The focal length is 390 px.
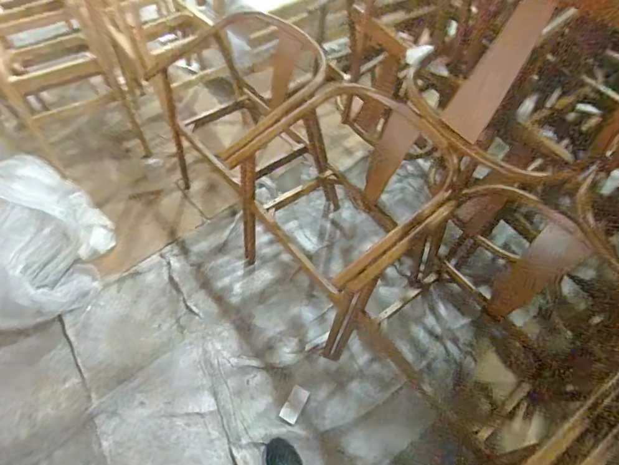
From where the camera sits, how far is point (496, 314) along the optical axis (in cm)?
138.8

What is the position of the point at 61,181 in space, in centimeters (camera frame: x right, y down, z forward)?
(-102.4, -21.0, 160.0)

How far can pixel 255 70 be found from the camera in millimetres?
2093

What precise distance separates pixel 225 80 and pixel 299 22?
1.550 feet

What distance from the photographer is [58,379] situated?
54.89 inches

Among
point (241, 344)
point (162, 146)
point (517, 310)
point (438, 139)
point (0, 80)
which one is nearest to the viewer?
point (438, 139)

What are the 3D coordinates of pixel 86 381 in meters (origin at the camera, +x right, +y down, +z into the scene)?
(-0.813, 0.543, 1.407)

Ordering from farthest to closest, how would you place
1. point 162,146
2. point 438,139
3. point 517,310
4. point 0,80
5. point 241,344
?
1. point 162,146
2. point 0,80
3. point 241,344
4. point 517,310
5. point 438,139

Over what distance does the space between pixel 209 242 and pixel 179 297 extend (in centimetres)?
26.6

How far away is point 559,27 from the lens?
0.960 metres

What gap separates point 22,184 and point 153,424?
41.00 inches

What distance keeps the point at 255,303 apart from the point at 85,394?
2.232ft

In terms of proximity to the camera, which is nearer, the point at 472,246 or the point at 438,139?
the point at 438,139

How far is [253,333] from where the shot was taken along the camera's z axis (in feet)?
4.943

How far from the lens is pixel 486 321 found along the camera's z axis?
1.427m

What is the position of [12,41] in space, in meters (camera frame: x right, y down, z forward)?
(-1.343, -0.862, 1.746)

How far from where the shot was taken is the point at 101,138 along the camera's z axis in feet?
6.388

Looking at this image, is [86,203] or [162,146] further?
[162,146]

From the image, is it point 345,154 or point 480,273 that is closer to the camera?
point 480,273

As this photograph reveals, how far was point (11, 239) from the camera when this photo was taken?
1.396 metres

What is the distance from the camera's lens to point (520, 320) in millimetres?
1280

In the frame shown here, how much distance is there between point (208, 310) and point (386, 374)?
73.0 cm

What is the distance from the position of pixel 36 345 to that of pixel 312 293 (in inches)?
40.68
